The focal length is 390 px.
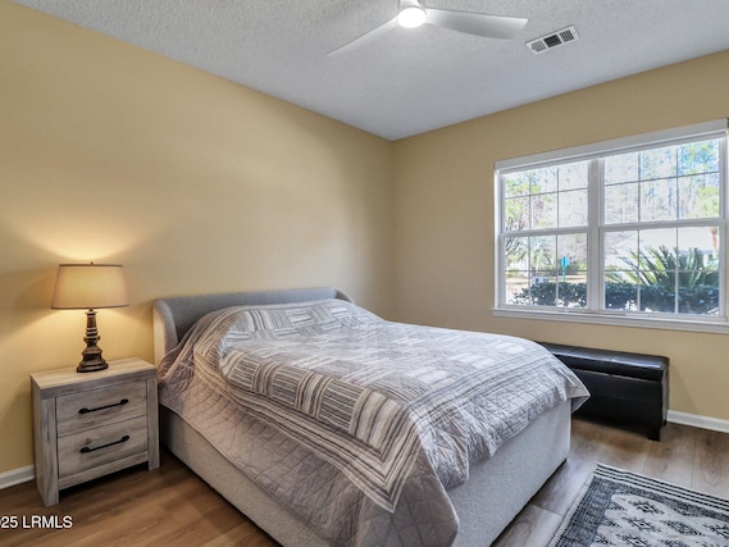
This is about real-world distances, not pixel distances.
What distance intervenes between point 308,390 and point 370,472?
474mm

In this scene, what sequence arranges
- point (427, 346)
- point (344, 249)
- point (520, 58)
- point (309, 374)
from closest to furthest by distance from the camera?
point (309, 374) < point (427, 346) < point (520, 58) < point (344, 249)

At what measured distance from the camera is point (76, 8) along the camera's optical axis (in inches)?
89.9

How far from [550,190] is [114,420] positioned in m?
3.72

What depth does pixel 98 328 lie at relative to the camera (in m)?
2.50

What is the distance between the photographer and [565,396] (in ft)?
6.80

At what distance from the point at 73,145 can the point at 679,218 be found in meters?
4.19

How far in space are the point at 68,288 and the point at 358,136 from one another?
9.80 feet

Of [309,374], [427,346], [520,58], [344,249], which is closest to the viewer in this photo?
[309,374]

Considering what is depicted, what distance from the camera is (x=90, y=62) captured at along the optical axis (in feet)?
8.13

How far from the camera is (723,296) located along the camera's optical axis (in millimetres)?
2653

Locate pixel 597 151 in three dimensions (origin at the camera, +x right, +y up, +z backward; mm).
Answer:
(1925, 1003, -3116)

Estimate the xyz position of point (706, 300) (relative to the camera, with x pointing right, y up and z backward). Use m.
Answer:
(2.51, -0.20, -2.74)

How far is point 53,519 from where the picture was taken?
1917 millimetres

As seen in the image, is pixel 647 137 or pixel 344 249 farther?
pixel 344 249

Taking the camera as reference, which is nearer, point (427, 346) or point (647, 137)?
point (427, 346)

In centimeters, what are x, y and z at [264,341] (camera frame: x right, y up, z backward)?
(-61, -42, -242)

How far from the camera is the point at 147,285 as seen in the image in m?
2.71

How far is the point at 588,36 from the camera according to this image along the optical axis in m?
2.44

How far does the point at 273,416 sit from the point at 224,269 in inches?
65.6

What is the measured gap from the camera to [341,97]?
3.41m

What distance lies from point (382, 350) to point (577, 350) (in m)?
1.88

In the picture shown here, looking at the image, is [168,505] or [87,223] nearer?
[168,505]
